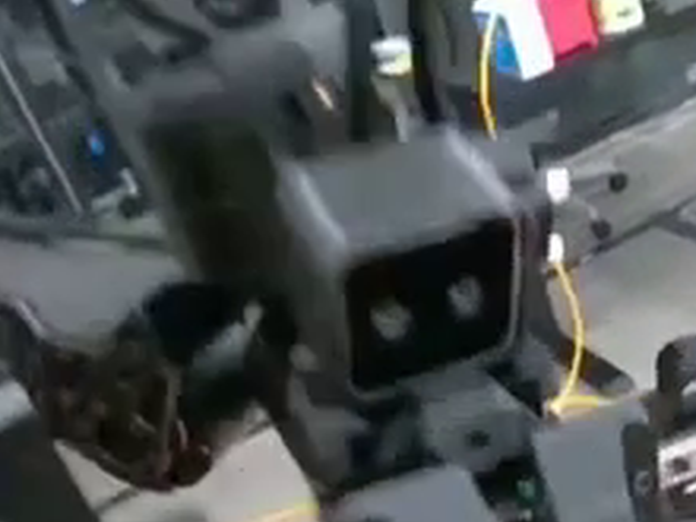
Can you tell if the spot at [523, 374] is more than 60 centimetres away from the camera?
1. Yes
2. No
2
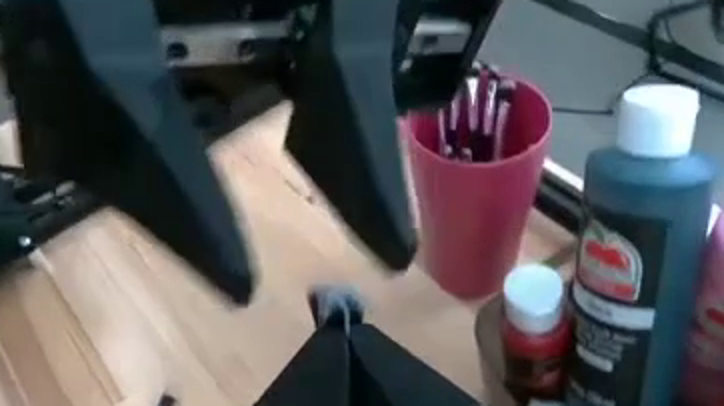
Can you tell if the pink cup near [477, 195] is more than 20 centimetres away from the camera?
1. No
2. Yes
2
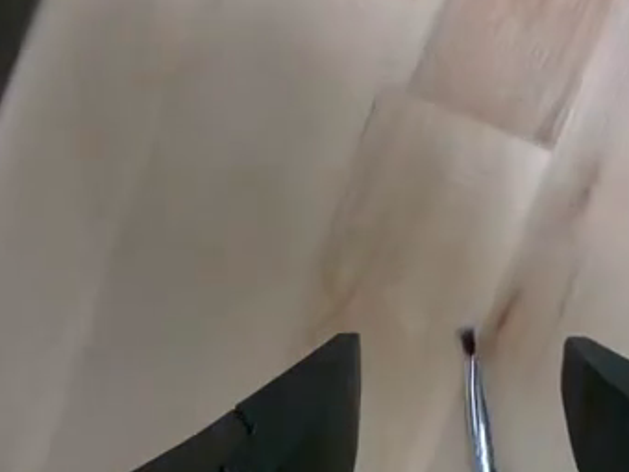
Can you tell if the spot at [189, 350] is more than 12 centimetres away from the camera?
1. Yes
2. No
1
